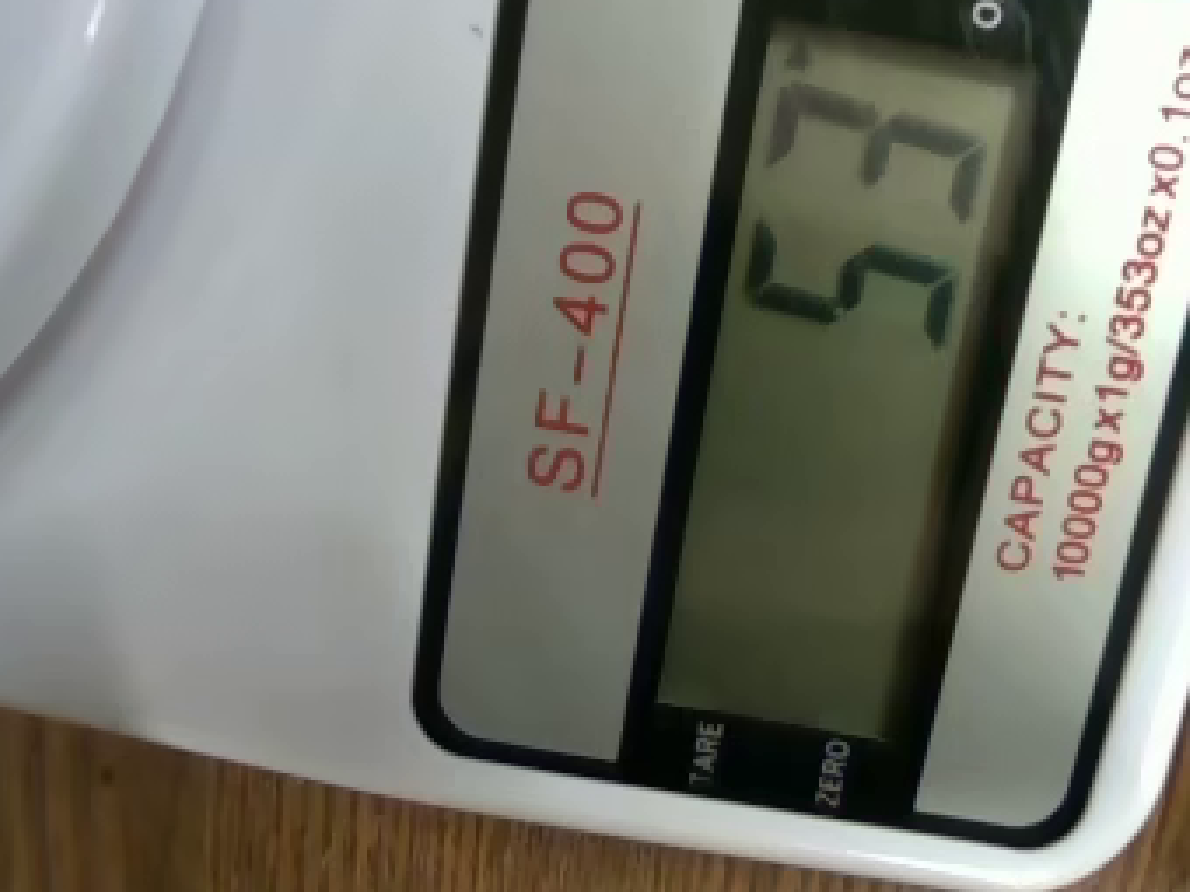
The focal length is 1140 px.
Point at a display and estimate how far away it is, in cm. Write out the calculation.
Pixel: (890, 120)
Edges: (784, 717), (906, 46)
Apparent span = √((906 − 784)² + (717 − 46)²) = 682 px
True span ≈ 5.2 cm
Distance from the camera = focal length × true span / apparent span = 1140 × 5.2 / 682 = 8.7 cm
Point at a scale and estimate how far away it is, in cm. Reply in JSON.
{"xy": [519, 397], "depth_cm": 8.7}
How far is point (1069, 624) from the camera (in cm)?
9.1
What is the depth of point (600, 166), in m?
0.084
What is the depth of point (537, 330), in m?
0.086
